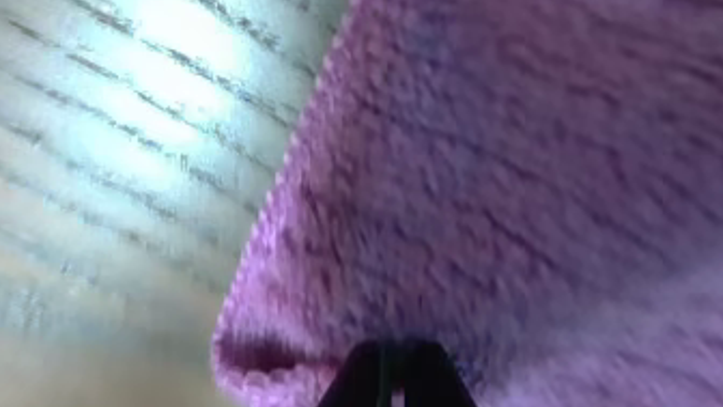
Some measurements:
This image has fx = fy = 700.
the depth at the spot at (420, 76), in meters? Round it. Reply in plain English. In camera coordinates, the spot at (420, 76) has a depth of 0.08 meters.
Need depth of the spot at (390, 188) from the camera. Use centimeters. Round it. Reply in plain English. From the viewpoint of this photo, the spot at (390, 188) is 9 centimeters away.
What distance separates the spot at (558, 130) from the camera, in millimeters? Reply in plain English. The spot at (558, 130) appears at a camera distance of 80 millimeters.
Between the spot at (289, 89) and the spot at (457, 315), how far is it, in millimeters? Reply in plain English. The distance of the spot at (457, 315) from the spot at (289, 89) is about 36 millimeters.
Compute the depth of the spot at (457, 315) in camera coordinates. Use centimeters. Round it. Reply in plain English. The camera is separated from the spot at (457, 315) by 9 centimeters.
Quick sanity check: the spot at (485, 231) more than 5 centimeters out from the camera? Yes.
